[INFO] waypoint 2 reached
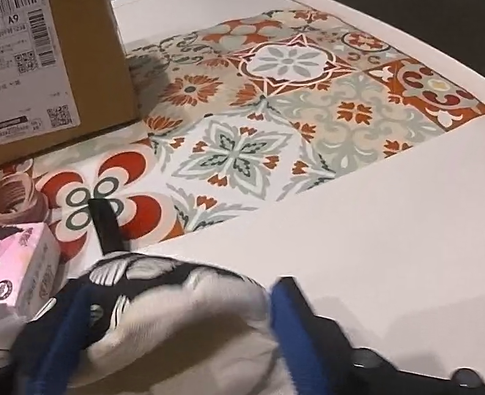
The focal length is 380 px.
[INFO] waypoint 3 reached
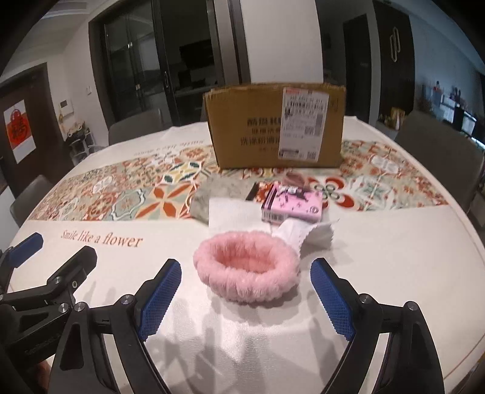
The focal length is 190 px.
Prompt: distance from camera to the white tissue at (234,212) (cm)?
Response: The distance between the camera and the white tissue at (234,212) comes out to 23.3 cm.

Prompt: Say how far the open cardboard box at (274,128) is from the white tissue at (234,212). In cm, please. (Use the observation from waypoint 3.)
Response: Taking depth into account, the open cardboard box at (274,128) and the white tissue at (234,212) are 15.8 cm apart.

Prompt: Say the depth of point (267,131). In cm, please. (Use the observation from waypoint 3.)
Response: Relative to the camera, point (267,131) sits at a depth of 28.9 cm.

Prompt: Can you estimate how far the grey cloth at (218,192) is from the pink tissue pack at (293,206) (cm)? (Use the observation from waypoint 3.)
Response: The straight-line distance between the pink tissue pack at (293,206) and the grey cloth at (218,192) is 11.8 cm.

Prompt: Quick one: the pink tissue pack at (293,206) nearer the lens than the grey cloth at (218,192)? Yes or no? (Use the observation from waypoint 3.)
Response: yes

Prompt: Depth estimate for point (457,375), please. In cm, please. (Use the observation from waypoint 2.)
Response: Seen from the camera, point (457,375) lies at a depth of 7.4 cm.

